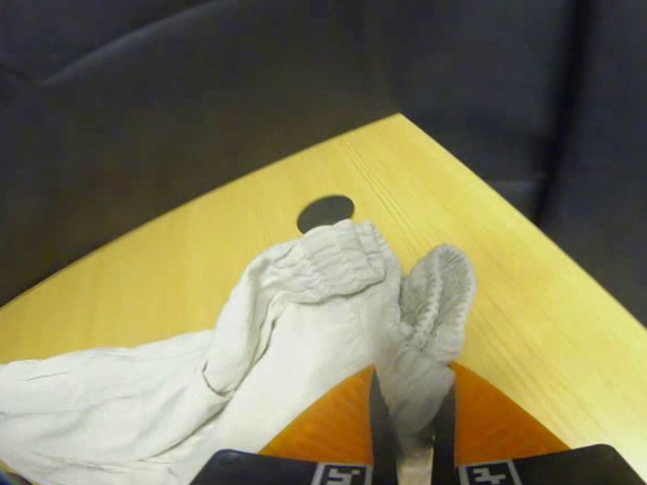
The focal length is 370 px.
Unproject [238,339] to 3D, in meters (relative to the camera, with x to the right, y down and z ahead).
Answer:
(-0.051, 0.063, 0.198)

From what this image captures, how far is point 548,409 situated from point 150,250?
0.405 meters

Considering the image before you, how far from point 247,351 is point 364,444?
0.123 meters

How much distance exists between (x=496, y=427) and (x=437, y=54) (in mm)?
393

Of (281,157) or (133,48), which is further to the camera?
(281,157)

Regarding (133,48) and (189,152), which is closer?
(133,48)

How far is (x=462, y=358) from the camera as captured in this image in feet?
0.576

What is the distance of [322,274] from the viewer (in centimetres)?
20.9

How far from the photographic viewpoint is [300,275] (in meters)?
0.212

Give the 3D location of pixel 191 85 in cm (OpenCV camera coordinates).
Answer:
(-13.5, -16.3, 29.8)

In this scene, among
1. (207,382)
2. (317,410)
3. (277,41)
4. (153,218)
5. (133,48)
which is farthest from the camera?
(153,218)

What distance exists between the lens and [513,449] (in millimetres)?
70

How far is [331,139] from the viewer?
41.5 centimetres

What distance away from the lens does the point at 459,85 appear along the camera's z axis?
0.358 metres

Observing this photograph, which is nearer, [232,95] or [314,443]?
[314,443]

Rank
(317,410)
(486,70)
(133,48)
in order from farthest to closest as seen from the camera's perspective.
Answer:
(486,70) > (133,48) > (317,410)

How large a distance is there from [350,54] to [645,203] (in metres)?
0.416

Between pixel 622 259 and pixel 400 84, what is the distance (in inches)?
16.86

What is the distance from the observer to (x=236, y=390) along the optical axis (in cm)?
18.8

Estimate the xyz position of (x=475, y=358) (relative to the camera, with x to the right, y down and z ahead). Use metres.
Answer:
(0.078, 0.073, 0.173)

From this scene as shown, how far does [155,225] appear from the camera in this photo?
1.381 ft

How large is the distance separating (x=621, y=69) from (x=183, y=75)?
0.453 meters

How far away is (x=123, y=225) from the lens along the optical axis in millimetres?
413
